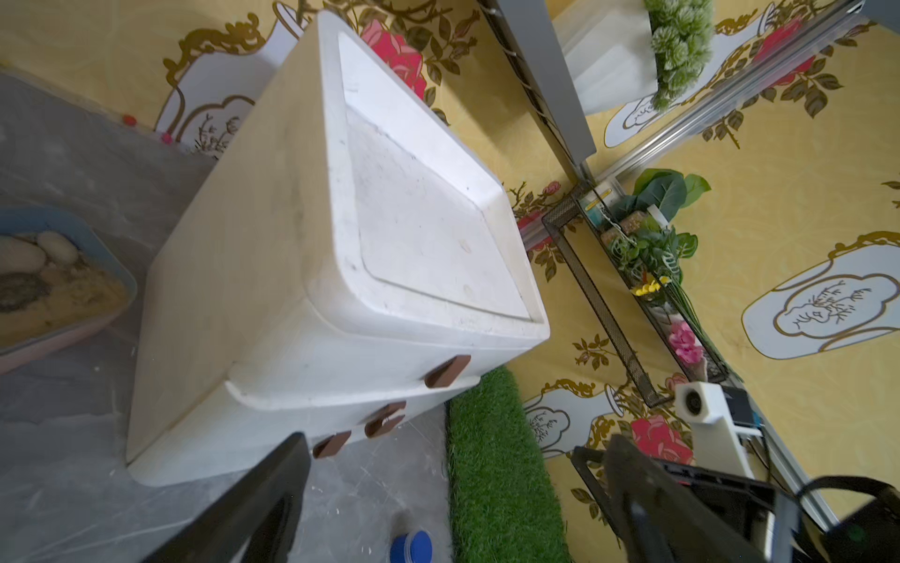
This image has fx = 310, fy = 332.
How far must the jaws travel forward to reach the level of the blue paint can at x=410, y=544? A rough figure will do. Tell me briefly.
Approx. 112 millimetres.
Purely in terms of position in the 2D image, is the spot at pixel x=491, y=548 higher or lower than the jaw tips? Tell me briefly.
The spot at pixel x=491, y=548 is lower in the 2D image.
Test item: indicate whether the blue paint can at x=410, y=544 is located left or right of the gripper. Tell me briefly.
Easy: left.
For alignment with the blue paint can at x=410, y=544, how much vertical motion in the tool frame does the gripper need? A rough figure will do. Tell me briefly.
About 301 millimetres down.
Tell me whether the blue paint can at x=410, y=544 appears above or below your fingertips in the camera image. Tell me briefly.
The blue paint can at x=410, y=544 appears below the fingertips in the camera image.
